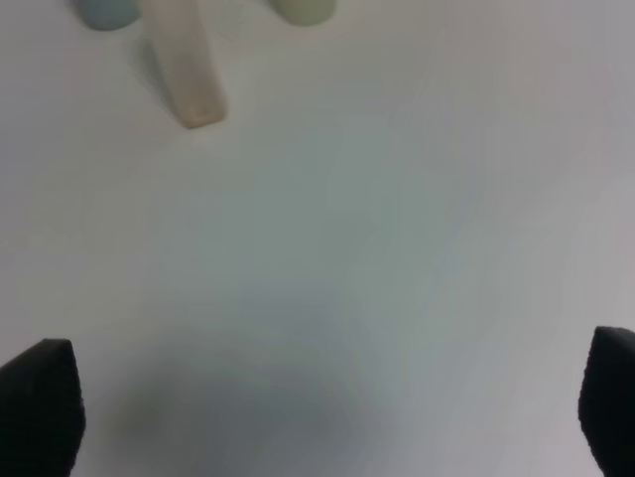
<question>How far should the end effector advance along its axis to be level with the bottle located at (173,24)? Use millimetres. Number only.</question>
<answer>325</answer>
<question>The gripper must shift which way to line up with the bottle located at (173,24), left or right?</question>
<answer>left</answer>
